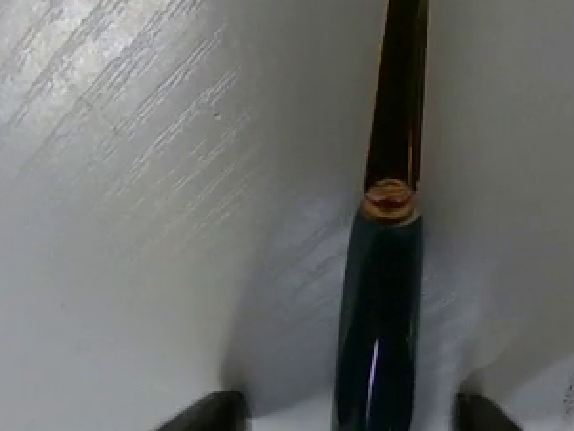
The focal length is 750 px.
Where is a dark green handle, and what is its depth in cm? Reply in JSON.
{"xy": [378, 332], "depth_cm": 12.1}
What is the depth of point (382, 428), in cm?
13.1
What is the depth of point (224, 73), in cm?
10.5
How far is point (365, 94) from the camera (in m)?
0.105
